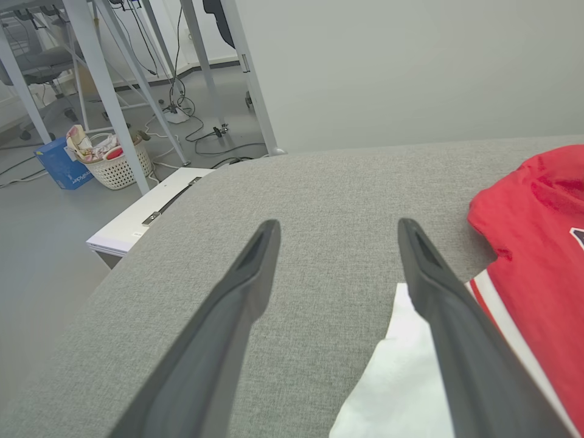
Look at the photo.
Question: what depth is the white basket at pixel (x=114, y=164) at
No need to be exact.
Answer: Looks like 1.25 metres.

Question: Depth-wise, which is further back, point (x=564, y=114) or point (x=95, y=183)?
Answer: I think point (x=95, y=183).

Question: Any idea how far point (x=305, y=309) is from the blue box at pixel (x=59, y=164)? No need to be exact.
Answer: ~1.53 metres

